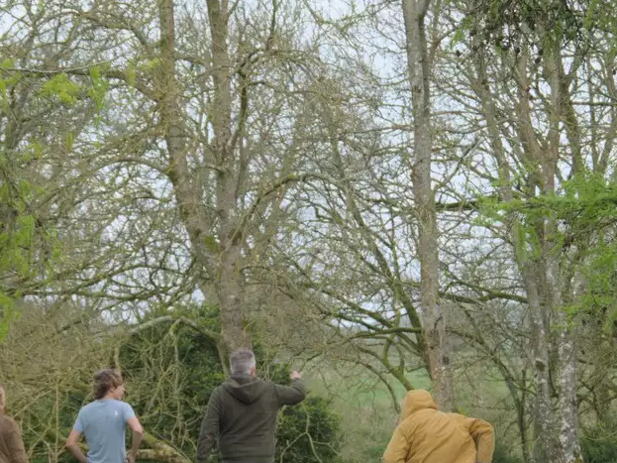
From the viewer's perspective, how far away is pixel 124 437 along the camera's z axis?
13.8 meters

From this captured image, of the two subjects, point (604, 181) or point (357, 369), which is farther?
point (357, 369)

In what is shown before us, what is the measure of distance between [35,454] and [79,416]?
1390 centimetres

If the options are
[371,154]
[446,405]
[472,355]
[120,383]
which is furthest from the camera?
[472,355]

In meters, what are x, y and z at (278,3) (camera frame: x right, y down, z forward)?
(-0.52, -4.10, 26.43)

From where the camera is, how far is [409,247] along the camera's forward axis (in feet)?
106

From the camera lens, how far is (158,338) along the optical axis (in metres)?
27.8

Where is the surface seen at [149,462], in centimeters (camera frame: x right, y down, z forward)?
(-319, 462, 2871)

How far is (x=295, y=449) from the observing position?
2982 centimetres

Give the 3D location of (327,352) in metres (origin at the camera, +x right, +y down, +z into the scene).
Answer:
(0.39, 2.51, 29.74)

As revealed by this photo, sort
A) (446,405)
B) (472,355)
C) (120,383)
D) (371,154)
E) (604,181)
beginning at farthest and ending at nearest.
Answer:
(472,355)
(371,154)
(446,405)
(120,383)
(604,181)

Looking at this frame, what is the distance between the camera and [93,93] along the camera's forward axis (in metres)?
11.2

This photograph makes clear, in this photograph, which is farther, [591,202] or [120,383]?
[120,383]

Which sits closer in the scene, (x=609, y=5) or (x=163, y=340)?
(x=609, y=5)

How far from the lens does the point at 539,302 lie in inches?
1239

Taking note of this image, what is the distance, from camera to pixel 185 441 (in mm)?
27475

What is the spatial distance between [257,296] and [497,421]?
11.5 meters

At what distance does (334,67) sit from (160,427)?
25.9 feet

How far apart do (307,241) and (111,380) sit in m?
17.4

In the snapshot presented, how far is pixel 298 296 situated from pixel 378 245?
5.08 m

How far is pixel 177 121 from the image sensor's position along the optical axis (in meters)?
25.3

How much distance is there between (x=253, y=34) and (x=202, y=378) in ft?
22.6

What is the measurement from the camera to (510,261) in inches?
1331
